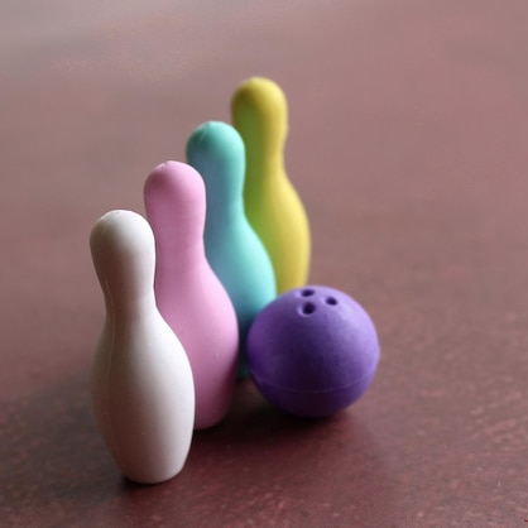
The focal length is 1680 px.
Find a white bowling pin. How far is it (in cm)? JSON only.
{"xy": [137, 358], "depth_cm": 22.8}
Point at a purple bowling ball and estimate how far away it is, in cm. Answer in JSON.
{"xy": [312, 351], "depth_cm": 24.3}
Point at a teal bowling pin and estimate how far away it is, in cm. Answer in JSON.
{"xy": [230, 225], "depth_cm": 25.0}
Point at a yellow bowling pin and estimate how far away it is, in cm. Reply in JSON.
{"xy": [272, 181], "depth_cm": 26.2}
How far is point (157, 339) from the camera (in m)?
0.230
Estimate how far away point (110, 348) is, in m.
0.229
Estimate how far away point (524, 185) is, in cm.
33.1
